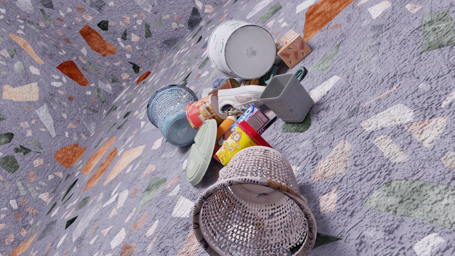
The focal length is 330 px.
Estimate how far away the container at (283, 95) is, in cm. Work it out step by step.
Opposite edges: (270, 81), (307, 114)
Physical span ≈ 13.9 cm
Apparent span = sqrt((307 - 270)^2 + (114 - 81)^2) = 50 px
Depth = focal length * physical span / apparent span = 330 * 13.9 / 50 = 91.7 cm
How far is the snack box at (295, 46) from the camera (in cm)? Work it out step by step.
Opposite edges: (282, 37), (301, 59)
Physical span ≈ 10.6 cm
Apparent span = sqrt((301 - 282)^2 + (59 - 37)^2) = 29 px
Depth = focal length * physical span / apparent span = 330 * 10.6 / 29 = 120.6 cm
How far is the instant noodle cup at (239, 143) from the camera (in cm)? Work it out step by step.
Opposite edges: (216, 154), (261, 136)
Physical span ≈ 13.5 cm
Apparent span = sqrt((261 - 216)^2 + (154 - 136)^2) = 48 px
Depth = focal length * physical span / apparent span = 330 * 13.5 / 48 = 92.8 cm
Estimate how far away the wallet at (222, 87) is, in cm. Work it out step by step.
Opposite edges: (208, 95), (236, 80)
Physical span ≈ 12.3 cm
Apparent span = sqrt((236 - 208)^2 + (95 - 80)^2) = 32 px
Depth = focal length * physical span / apparent span = 330 * 12.3 / 32 = 126.8 cm
